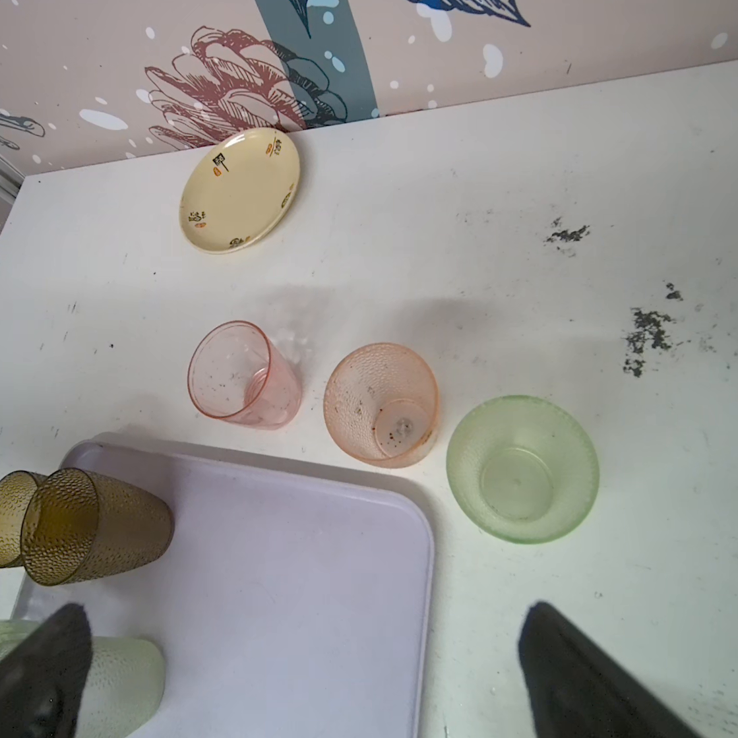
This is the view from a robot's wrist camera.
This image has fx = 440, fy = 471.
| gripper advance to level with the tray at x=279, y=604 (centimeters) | 16.8 |
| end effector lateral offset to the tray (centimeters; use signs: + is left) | 2.1 |
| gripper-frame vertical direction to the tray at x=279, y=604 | down |
